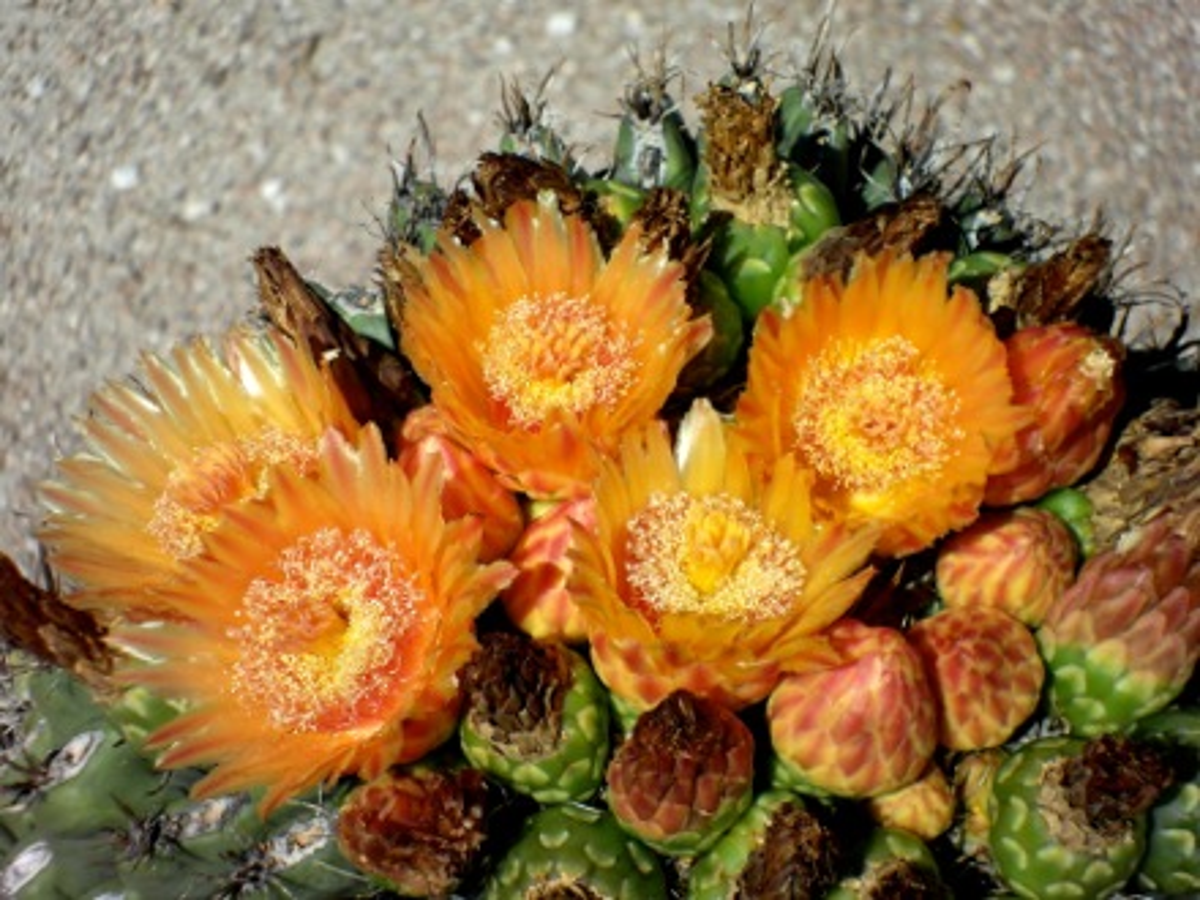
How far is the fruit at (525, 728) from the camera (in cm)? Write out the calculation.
Endpoints: (534, 640), (535, 801)
Actual size ~ 3.1 cm
Apparent size = sqrt((535 - 534)**2 + (801 - 640)**2) = 161 px
Focal length ~ 4160 px
Distance from the camera = focal length * actual size / apparent size = 4160 * 3.1 / 161 = 80.1 cm
